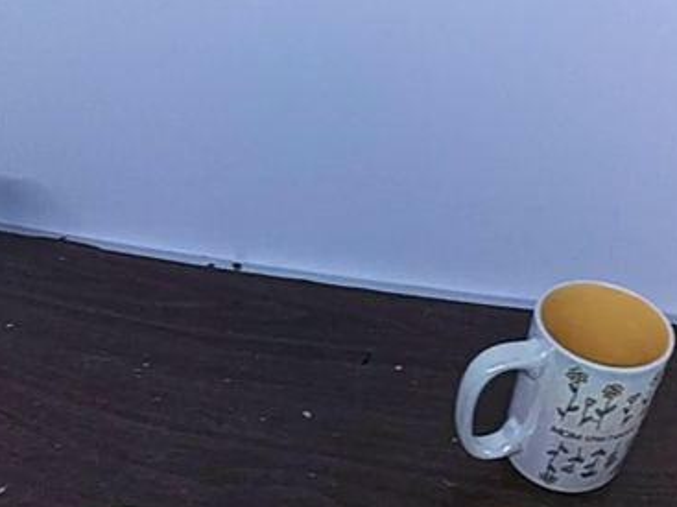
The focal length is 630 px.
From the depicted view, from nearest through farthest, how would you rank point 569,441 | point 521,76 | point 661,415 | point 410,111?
1. point 569,441
2. point 661,415
3. point 521,76
4. point 410,111

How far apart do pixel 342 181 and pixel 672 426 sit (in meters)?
0.35

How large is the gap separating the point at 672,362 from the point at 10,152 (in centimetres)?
69.1

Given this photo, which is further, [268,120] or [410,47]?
[268,120]

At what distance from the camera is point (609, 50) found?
44.8 cm

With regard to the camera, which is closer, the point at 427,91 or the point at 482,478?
the point at 482,478

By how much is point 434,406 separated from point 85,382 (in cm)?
26.7

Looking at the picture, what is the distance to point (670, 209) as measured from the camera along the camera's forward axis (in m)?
0.51

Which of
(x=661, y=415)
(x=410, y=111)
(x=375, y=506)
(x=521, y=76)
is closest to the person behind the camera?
(x=375, y=506)

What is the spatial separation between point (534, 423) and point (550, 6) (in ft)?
1.03

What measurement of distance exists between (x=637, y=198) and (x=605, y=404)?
0.844 ft

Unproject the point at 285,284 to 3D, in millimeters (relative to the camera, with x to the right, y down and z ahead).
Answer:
(-49, 28, 571)

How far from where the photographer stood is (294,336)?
0.51m

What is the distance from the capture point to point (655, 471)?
1.266ft

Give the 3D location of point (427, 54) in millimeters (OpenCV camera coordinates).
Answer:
(69, -160, 483)

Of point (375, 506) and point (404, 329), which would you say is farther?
point (404, 329)

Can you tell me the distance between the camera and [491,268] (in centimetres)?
57.1

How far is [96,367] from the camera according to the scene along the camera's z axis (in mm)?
469

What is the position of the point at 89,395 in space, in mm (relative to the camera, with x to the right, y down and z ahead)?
(-191, 107, 444)

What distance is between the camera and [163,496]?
37.4 centimetres

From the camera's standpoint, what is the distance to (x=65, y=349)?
485mm

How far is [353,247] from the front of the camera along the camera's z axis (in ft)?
1.94

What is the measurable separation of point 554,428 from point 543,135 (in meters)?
0.26
